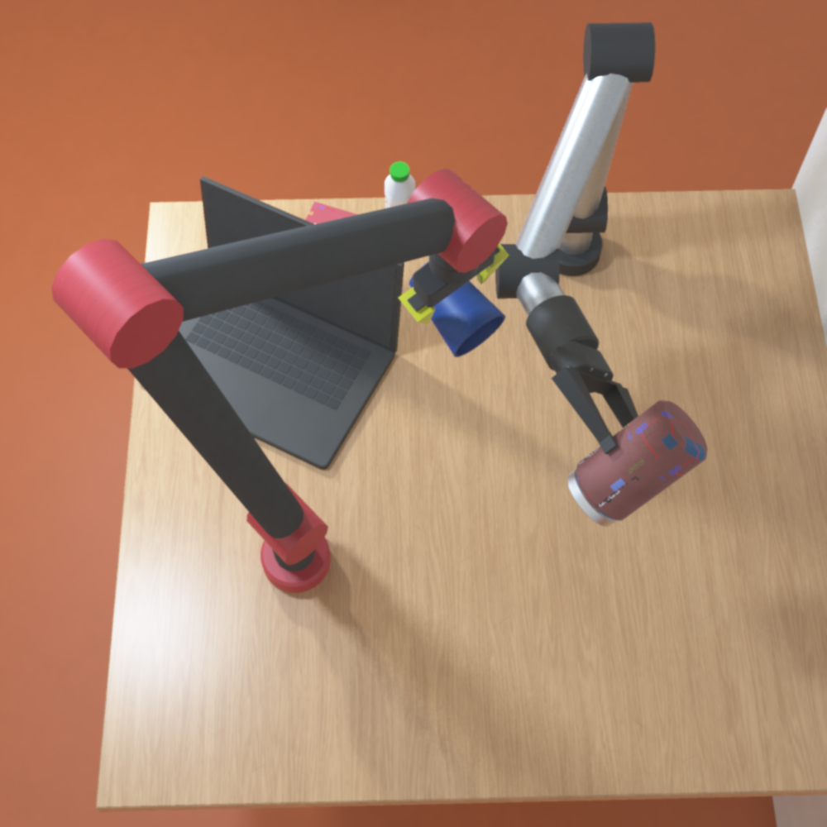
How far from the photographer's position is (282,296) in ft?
6.321

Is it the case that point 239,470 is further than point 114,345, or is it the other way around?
point 239,470

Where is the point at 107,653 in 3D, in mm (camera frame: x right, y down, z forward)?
(-585, 458, 2382)

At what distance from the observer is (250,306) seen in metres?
1.936

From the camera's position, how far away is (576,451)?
1.835 metres

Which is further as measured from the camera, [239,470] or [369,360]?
[369,360]

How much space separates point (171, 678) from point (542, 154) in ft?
5.530

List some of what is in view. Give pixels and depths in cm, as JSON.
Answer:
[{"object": "laptop", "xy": [295, 341], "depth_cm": 190.9}]

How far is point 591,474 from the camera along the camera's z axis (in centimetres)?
144.9

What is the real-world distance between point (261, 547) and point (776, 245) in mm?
950

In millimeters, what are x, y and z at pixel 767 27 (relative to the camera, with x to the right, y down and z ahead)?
(878, -955, 3092)

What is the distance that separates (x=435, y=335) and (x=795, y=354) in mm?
552

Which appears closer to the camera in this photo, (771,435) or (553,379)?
(553,379)

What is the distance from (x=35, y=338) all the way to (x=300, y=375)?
41.24 inches

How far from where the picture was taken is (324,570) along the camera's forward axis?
1.724 m

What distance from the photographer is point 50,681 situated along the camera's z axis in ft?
7.739

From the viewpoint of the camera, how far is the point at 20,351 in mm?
2684

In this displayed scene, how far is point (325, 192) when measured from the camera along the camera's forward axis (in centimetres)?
287.2
